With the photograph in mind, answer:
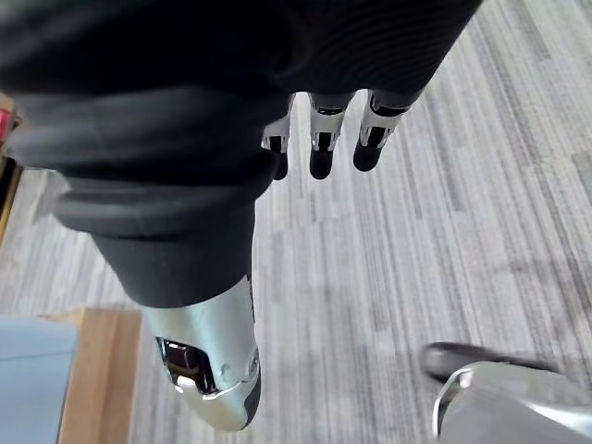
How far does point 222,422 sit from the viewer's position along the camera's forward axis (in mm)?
94

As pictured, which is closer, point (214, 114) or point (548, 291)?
point (214, 114)

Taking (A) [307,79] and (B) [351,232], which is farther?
(B) [351,232]

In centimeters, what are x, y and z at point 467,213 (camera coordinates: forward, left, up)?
(56.5, -36.1, 3.9)

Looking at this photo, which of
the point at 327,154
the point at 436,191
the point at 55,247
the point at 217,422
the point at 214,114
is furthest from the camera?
the point at 55,247

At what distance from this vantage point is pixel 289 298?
705 millimetres

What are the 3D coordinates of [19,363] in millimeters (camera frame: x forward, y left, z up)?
(742, 739, -358)

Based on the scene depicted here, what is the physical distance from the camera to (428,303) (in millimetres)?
552

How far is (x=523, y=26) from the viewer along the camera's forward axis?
61.1cm

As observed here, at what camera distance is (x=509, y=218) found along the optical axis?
0.53m

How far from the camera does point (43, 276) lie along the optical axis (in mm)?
1641

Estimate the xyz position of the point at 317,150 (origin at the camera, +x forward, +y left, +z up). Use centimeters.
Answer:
(16.6, -1.7, 4.9)

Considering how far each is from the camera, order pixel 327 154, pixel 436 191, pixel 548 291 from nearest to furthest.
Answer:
1. pixel 327 154
2. pixel 548 291
3. pixel 436 191

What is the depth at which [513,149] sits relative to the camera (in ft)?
1.83

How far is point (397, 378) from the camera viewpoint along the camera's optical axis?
54.3 cm

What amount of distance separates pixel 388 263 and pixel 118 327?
37.82 inches

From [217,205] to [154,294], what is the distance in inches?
1.12

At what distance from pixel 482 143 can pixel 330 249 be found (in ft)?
1.29

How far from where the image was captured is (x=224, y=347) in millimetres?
80

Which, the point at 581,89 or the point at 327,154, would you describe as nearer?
the point at 327,154

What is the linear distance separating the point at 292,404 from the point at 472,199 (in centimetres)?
58.8

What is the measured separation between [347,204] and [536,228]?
1.206 ft

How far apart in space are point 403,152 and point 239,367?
686mm
